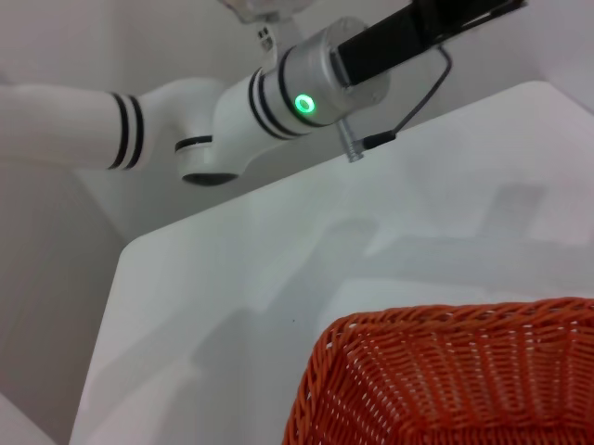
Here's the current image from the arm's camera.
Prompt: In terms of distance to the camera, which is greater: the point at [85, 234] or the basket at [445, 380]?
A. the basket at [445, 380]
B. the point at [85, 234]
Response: B

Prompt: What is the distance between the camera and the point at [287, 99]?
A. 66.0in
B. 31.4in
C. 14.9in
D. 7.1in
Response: C

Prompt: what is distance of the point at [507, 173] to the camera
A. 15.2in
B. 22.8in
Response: B

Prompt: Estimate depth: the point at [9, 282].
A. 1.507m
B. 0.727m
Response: B

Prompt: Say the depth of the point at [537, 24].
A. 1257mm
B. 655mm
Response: B

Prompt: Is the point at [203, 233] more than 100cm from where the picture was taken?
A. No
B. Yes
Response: A

